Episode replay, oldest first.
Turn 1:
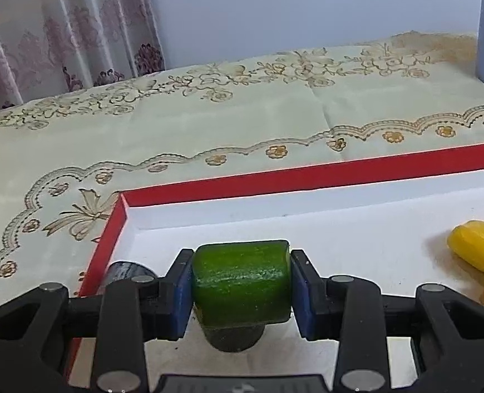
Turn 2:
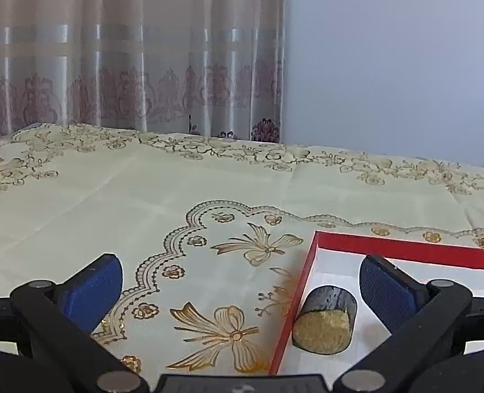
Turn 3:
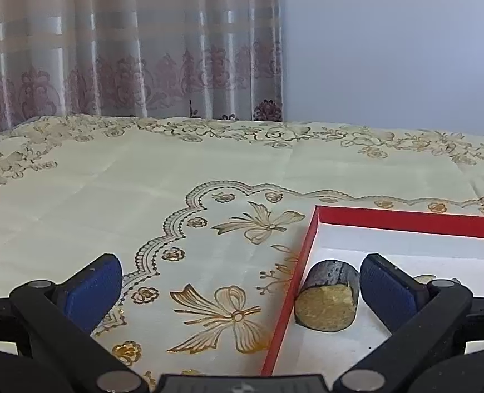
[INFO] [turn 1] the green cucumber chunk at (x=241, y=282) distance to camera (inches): 5
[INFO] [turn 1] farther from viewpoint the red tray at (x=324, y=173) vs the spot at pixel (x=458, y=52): spot at pixel (x=458, y=52)
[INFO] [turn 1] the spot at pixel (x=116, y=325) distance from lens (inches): 3
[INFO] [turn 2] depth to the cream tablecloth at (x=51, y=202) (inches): 16
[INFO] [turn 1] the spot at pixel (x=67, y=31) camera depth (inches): 39
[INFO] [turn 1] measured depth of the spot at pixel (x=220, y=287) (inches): 5
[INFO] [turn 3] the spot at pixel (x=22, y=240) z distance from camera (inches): 13
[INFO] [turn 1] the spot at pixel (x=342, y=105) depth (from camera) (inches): 16
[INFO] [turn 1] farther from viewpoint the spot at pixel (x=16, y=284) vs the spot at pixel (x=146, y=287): spot at pixel (x=16, y=284)
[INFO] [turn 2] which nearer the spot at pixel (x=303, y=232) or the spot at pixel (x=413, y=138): spot at pixel (x=303, y=232)
